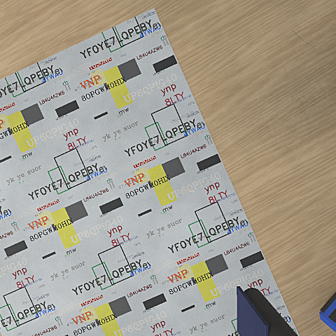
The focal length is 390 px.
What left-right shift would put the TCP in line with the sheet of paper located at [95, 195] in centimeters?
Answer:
1.6 cm to the left
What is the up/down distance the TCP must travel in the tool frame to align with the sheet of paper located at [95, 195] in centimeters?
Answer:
2.0 cm up
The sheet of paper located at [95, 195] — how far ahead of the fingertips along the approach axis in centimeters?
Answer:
15.6 cm
